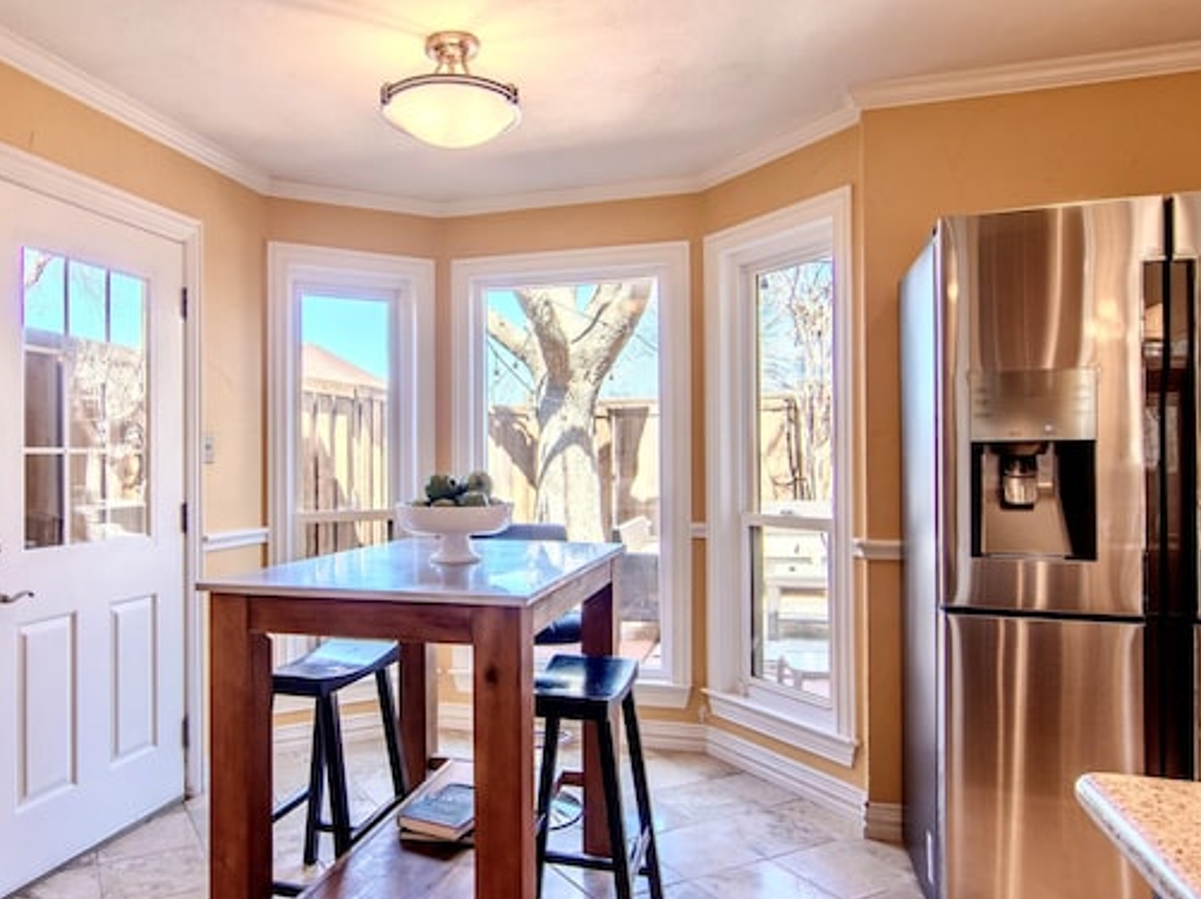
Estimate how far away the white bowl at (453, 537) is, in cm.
200.0
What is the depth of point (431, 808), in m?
2.01
